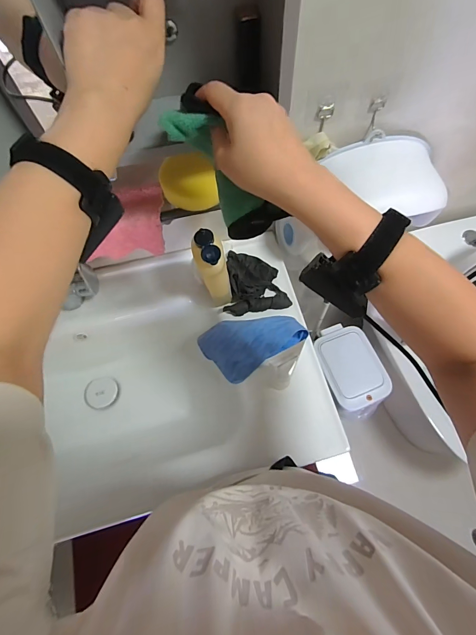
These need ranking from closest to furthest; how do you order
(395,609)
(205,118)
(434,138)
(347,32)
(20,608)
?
1. (20,608)
2. (395,609)
3. (205,118)
4. (347,32)
5. (434,138)

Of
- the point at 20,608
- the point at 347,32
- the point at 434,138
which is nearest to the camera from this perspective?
the point at 20,608

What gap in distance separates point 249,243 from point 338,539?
61.5 centimetres

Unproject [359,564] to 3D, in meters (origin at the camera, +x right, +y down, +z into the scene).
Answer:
(0.084, 0.167, 0.242)

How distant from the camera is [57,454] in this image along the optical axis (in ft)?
2.51

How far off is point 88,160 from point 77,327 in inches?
22.37

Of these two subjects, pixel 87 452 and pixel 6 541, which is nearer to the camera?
pixel 6 541

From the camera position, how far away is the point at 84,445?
0.78 meters

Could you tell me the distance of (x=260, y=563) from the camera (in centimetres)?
26.2

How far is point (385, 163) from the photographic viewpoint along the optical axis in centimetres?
55.6

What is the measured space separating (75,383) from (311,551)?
0.67m

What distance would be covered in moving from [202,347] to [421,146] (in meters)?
0.56

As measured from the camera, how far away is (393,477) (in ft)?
4.81

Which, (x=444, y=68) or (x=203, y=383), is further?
(x=203, y=383)

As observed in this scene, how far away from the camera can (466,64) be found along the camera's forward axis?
1.607 ft

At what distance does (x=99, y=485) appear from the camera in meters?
0.78

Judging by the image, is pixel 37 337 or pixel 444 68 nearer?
pixel 37 337

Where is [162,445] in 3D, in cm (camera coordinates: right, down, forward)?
(-17.0, 28.4, 80.4)

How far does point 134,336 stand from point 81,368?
12.9 cm

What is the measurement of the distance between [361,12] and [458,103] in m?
0.28

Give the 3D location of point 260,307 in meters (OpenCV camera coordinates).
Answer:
(0.047, -0.024, 0.681)

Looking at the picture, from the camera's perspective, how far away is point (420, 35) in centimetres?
44.0

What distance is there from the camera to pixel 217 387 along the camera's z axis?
0.79 meters
